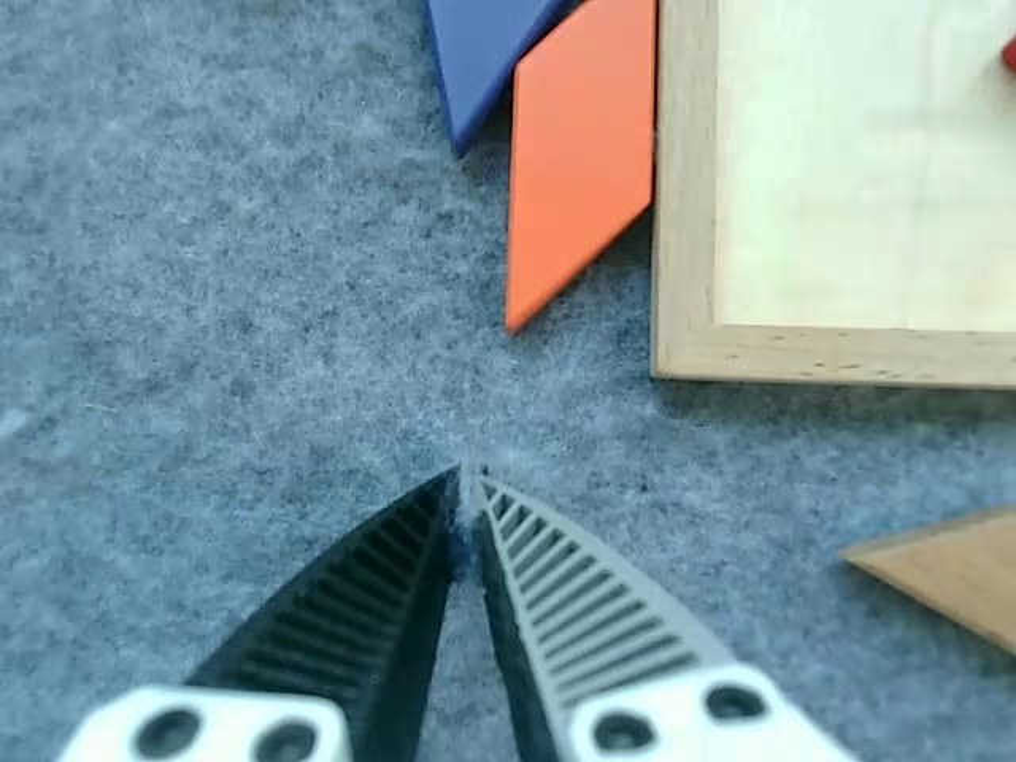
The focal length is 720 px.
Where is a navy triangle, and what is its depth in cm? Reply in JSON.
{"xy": [481, 38], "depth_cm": 12.5}
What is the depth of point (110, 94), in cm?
13.9
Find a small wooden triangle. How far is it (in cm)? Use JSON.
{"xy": [954, 564], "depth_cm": 11.6}
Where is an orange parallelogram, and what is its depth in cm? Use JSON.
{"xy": [588, 80], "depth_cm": 12.4}
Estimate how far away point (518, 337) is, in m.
0.132
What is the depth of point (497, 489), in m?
0.118
